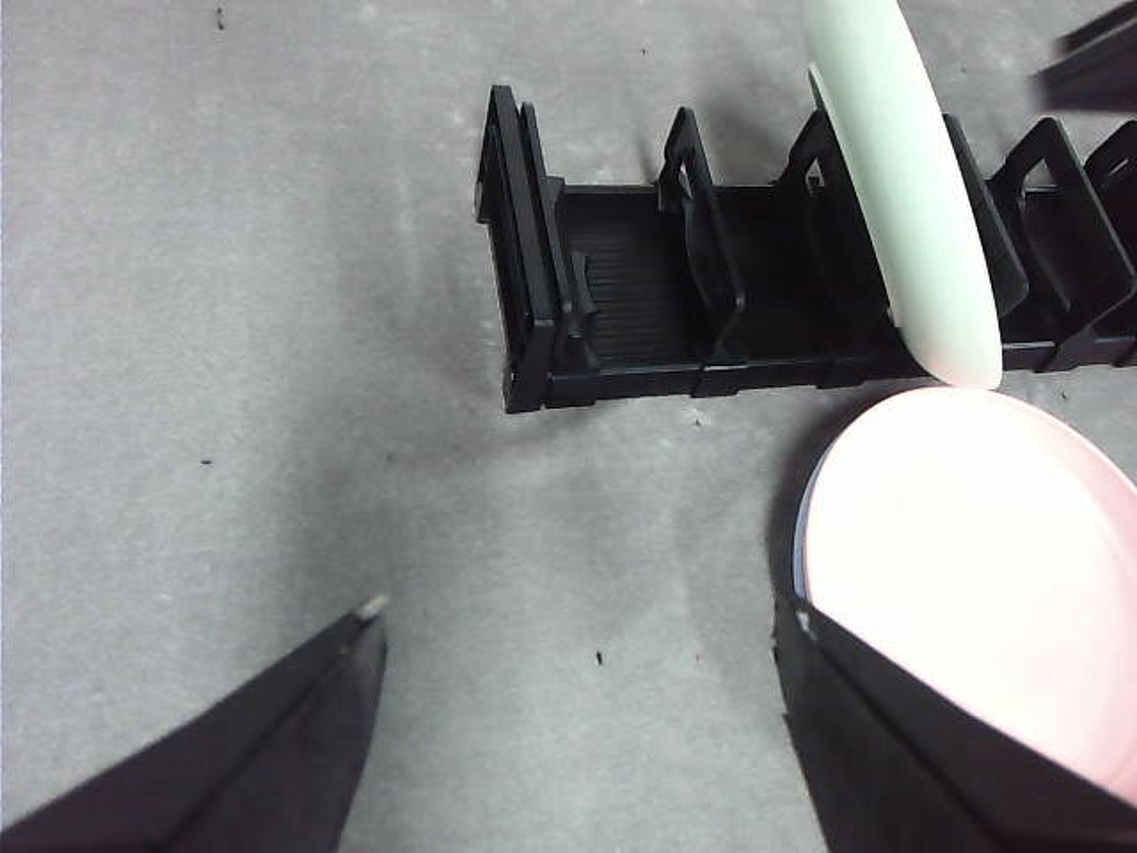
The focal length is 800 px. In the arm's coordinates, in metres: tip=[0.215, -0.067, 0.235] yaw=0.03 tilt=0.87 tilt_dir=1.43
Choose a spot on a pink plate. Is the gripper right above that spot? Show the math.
Pink plate: at (977, 550)
Where the gripper would land: (477, 770)
Offset right in the image ≈ 0.234 m
Offset up in the image ≈ 0.101 m
Image right, in the arm's axes = (cos(yaw), sin(yaw)) = (cos(0.03), sin(0.03)) = (1.000, 0.030)
Image up, in the arm's axes = (-sin(yaw), cos(yaw)) = (-0.030, 1.000)
Move = offset right * image right + offset up * image up = 0.234 * (1.000, 0.030) + 0.101 * (-0.030, 1.000) = (0.231, 0.108) m
Target = tip + move = (0.215, -0.067) + (0.231, 0.108) = (0.446, 0.041) m
Length of the move = sqrt(0.231^2 + 0.108^2) = 0.255 m
Lined up (within 0.02 m)? 0.255 >= 0.02, so no
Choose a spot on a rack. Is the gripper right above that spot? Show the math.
Rack: at (620, 283)
Where the gripper would land: (477, 770)
Offset right in the image ≈ 0.057 m
Offset up in the image ≈ 0.224 m
Image right, in the arm's axes = (cos(yaw), sin(yaw)) = (cos(0.03), sin(0.03)) = (1.000, 0.030)
Image up, in the arm's axes = (-sin(yaw), cos(yaw)) = (-0.030, 1.000)
Move = offset right * image right + offset up * image up = 0.057 * (1.000, 0.030) + 0.224 * (-0.030, 1.000) = (0.050, 0.226) m
Target = tip + move = (0.215, -0.067) + (0.050, 0.226) = (0.265, 0.159) m
Length of the move = sqrt(0.050^2 + 0.226^2) = 0.231 m
Lined up (within 0.02 m)? 0.231 >= 0.02, so no
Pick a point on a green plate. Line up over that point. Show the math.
Green plate: at (898, 178)
Where the gripper would land: (477, 770)
Offset right in the image ≈ 0.124 m
Offset up in the image ≈ 0.179 m
Image right, in the arm's axes = (cos(yaw), sin(yaw)) = (cos(0.03), sin(0.03)) = (1.000, 0.030)
Image up, in the arm's axes = (-sin(yaw), cos(yaw)) = (-0.030, 1.000)
Move = offset right * image right + offset up * image up = 0.124 * (1.000, 0.030) + 0.179 * (-0.030, 1.000) = (0.119, 0.183) m
Target = tip + move = (0.215, -0.067) + (0.119, 0.183) = (0.334, 0.116) m
Length of the move = sqrt(0.119^2 + 0.183^2) = 0.218 m
Lined up to begin with (within 0.02 m)? 0.218 >= 0.02, so no
